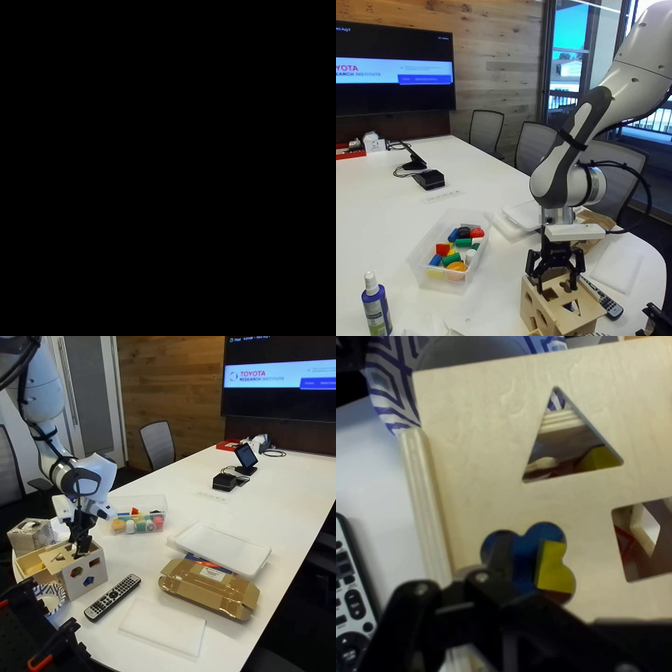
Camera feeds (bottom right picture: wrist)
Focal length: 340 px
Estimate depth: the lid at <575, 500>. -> 6.0 inches
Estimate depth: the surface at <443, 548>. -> 5.6 inches
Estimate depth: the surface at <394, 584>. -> 10.8 inches
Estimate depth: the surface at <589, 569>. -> 5.9 inches
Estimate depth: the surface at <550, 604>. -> 3.6 inches
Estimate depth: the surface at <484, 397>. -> 6.1 inches
